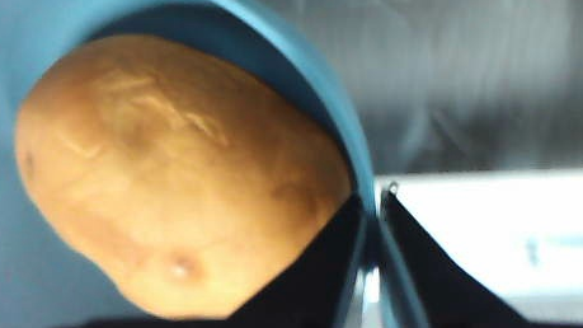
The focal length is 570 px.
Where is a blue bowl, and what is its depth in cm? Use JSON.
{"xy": [34, 6], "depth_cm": 14.0}
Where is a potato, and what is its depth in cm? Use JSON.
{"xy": [170, 168], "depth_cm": 12.6}
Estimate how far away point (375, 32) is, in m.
0.257
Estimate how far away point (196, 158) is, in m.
0.126
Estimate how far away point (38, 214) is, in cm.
16.4
